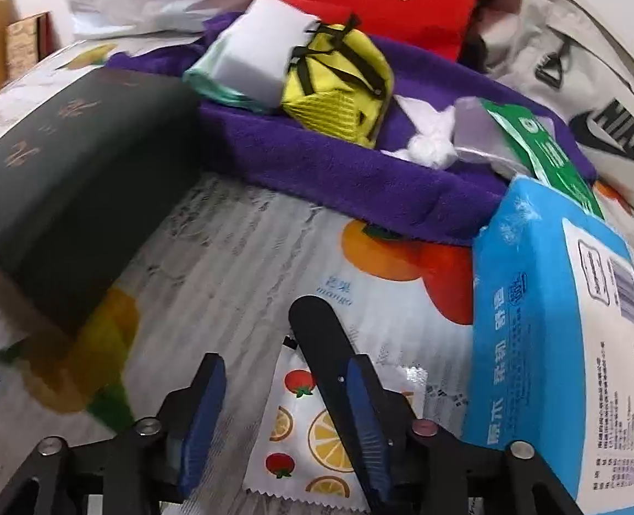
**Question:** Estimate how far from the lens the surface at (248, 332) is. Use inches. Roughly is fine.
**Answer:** Roughly 5 inches

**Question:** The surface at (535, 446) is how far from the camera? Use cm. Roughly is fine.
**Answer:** Roughly 7 centimeters

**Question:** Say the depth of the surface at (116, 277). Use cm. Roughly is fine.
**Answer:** Roughly 13 centimeters

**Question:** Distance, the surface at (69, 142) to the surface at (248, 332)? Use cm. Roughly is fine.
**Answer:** Roughly 10 centimeters

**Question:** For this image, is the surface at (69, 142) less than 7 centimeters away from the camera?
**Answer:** No

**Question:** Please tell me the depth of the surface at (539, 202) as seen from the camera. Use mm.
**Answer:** Roughly 121 millimeters

